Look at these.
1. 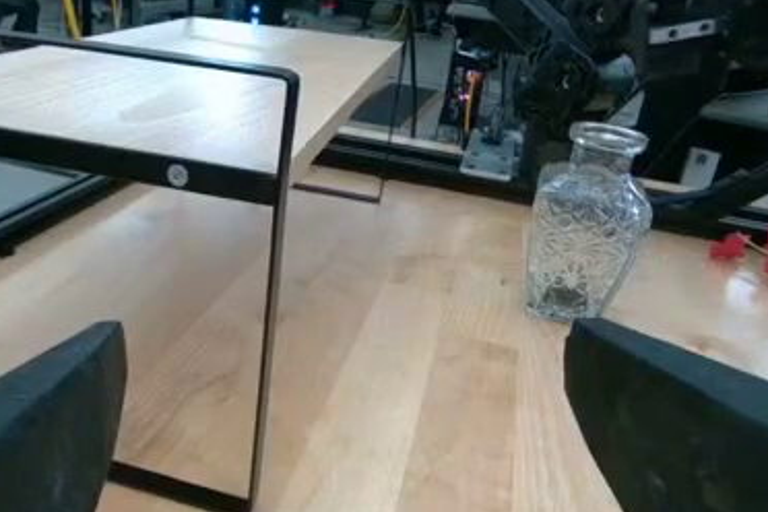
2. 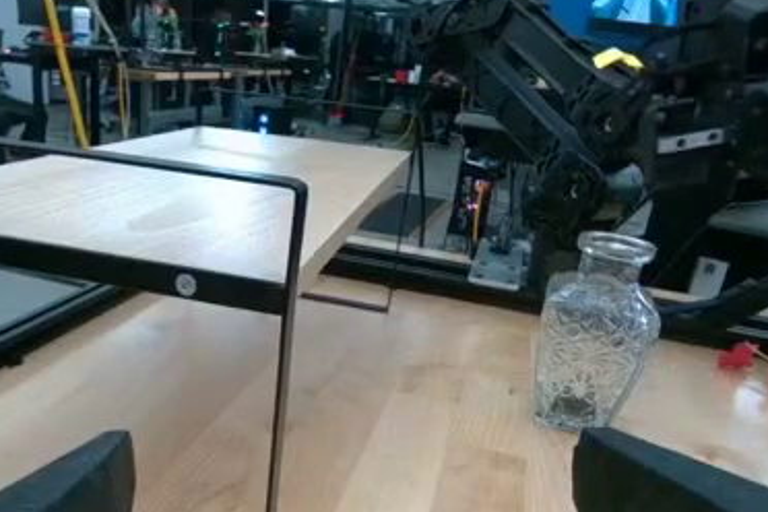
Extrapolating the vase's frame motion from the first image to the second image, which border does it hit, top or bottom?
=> Bottom.
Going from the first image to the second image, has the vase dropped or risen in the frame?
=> Dropped.
